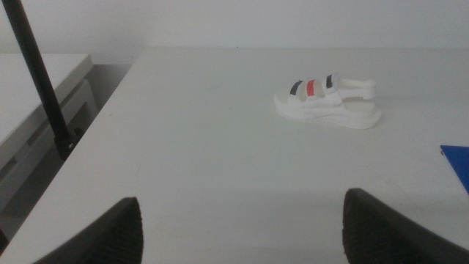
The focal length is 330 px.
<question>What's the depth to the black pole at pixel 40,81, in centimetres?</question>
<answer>About 41.4 centimetres.</answer>
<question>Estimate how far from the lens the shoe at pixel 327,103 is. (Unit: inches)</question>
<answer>About 16.3 inches.</answer>
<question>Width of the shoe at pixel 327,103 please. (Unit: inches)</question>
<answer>Maybe 2.4 inches.</answer>
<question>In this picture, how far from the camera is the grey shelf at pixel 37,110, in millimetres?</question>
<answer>I'd say 440 millimetres.</answer>
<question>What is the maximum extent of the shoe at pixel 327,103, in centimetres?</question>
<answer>10.7 centimetres, roughly.</answer>
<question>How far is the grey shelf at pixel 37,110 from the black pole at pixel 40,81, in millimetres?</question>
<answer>About 47 millimetres.</answer>
